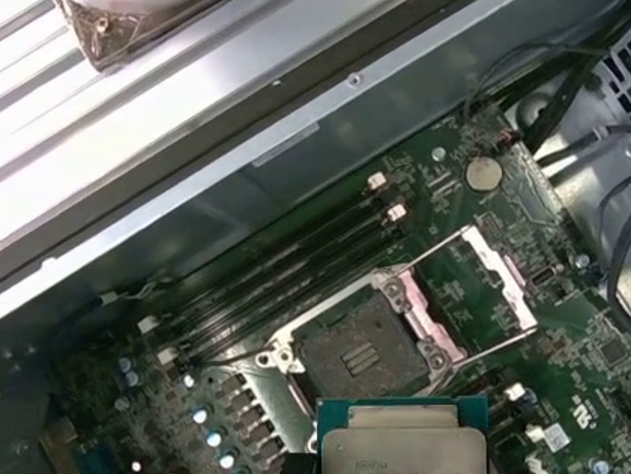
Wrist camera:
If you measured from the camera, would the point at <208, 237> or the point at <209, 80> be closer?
the point at <208, 237>
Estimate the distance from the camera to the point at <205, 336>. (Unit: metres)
about 0.340 metres
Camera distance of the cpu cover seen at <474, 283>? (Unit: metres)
about 0.329 metres
